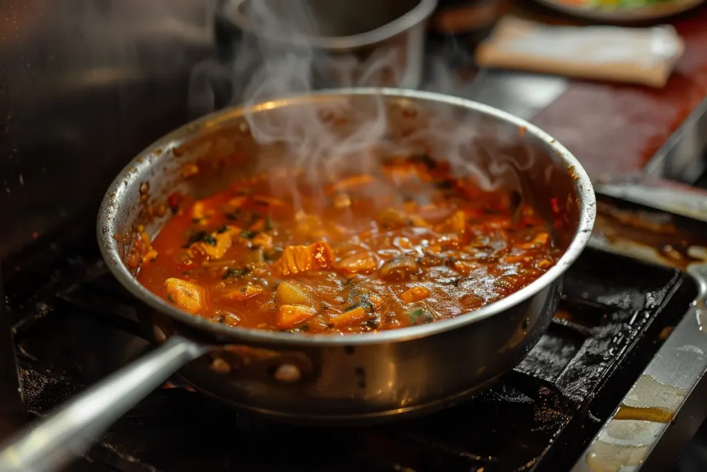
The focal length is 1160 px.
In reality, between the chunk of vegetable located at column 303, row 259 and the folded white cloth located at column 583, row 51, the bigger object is the folded white cloth.
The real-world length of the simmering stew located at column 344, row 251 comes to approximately 24.1 cm.
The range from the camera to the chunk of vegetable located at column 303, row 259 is 63.9 cm.
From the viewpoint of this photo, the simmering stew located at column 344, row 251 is 66.1 cm away.
